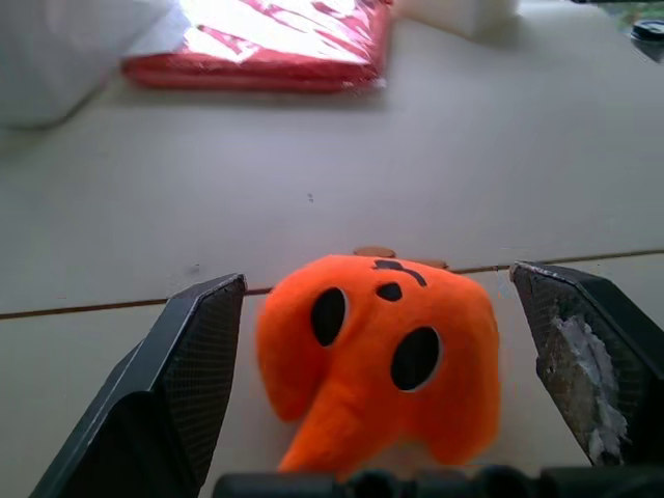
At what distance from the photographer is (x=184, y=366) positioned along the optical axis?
0.223ft

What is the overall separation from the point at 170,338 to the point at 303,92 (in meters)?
0.287

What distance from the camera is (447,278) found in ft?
0.473

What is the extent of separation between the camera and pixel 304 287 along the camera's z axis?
143 mm

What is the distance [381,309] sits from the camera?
13.4 cm

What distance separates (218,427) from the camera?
81 mm

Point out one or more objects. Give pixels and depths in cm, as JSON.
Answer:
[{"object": "orange plush toy", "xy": [379, 363], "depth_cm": 12.8}]

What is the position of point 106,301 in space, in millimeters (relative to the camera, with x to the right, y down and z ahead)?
(-107, 25, 198)

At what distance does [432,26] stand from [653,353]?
16.35 inches

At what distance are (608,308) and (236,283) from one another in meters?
0.077

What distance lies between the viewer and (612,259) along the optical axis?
8.55 inches

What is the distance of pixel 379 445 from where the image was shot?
0.128m

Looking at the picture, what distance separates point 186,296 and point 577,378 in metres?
0.076

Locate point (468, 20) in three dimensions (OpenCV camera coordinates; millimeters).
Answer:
(136, -220, 388)

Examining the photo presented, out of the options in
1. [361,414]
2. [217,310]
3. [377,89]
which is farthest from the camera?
[377,89]

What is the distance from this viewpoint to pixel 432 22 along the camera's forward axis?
1.303 feet

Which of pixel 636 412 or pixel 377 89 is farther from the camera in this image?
pixel 377 89

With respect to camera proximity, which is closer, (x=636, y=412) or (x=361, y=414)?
(x=636, y=412)
